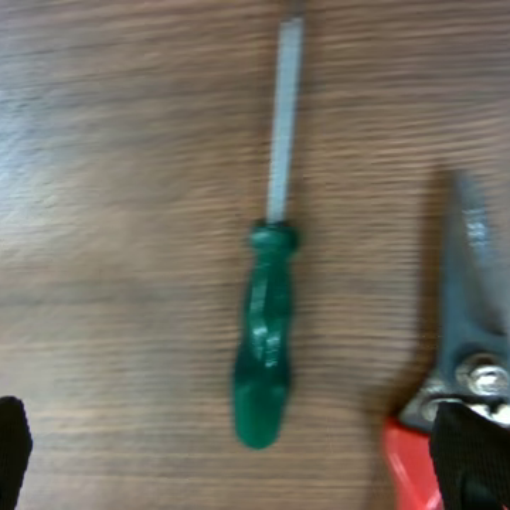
In the left-right direction, the screwdriver at [261, 373] is displaced from the claw by 0.9 cm right.
The axial distance from the jaws to the screwdriver at [261, 373] is 3.8 cm.
